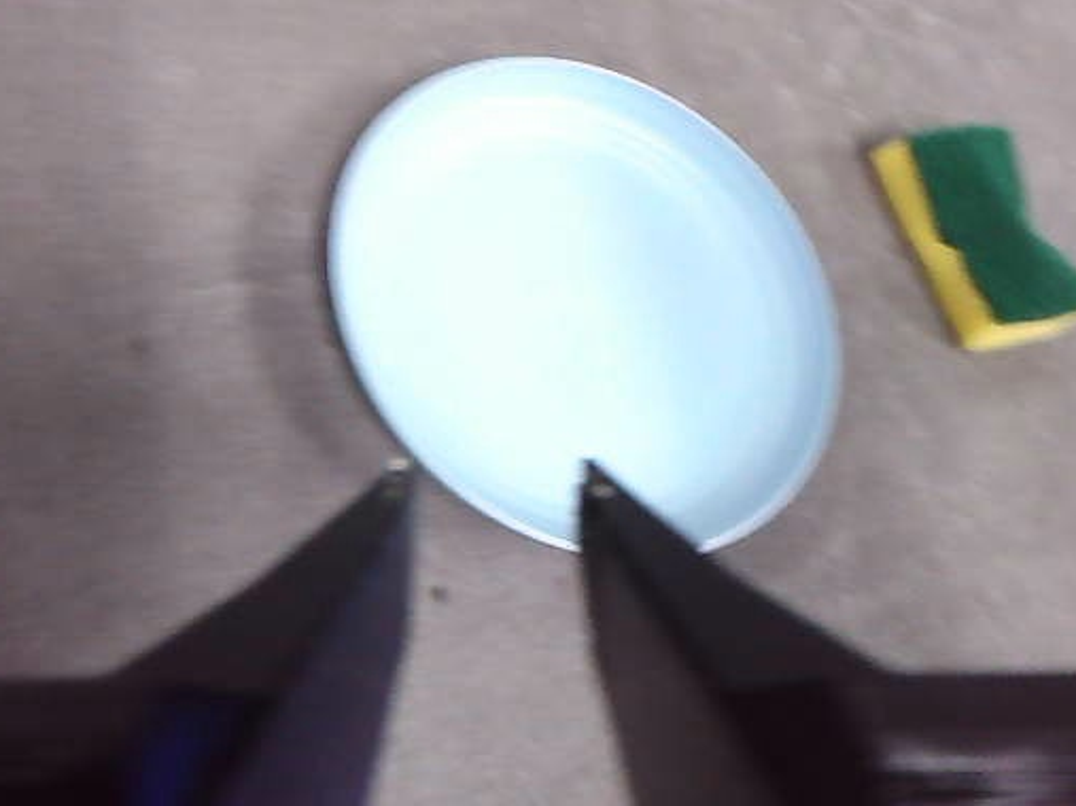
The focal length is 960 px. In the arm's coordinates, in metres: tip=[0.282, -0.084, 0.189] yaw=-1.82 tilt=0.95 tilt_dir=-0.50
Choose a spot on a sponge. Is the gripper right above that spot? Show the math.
Sponge: pixel (1007, 291)
Spot straight below the gripper: (290, 697)
Gap right in the picture ≈ 0.285 m
Gap up in the picture ≈ 0.175 m
Picture right, in the arm's axes = (cos(yaw), sin(yaw)) = (cos(-1.82), sin(-1.82)) = (-0.247, -0.969)
Picture up, in the arm's axes = (-sin(yaw), cos(yaw)) = (0.969, -0.247)
Move = gap right × picture right + gap up × picture up = 0.285 × (-0.247, -0.969) + 0.175 × (0.969, -0.247) = (0.099, -0.319) m
New position = tip + move = (0.282, -0.084) + (0.099, -0.319) = (0.381, -0.403) m
Distance to move = √(0.099² + (-0.319)²) = 0.334 m
Lined up (within 0.02 m)? 0.334 ≥ 0.02, so no
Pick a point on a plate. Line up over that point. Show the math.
Plate: pixel (574, 281)
Spot straight below the gripper: (290, 697)
Gap right in the picture ≈ 0.091 m
Gap up in the picture ≈ 0.154 m
Picture right, in the arm's axes = (cos(yaw), sin(yaw)) = (cos(-1.82), sin(-1.82)) = (-0.247, -0.969)
Picture up, in the arm's axes = (-sin(yaw), cos(yaw)) = (0.969, -0.247)
Move = gap right × picture right + gap up × picture up = 0.091 × (-0.247, -0.969) + 0.154 × (0.969, -0.247) = (0.127, -0.126) m
New position = tip + move = (0.282, -0.084) + (0.127, -0.126) = (0.409, -0.210) m
Distance to move = √(0.127² + (-0.126)²) = 0.179 m
Lined up to begin with (within 0.02 m)? 0.179 ≥ 0.02, so no
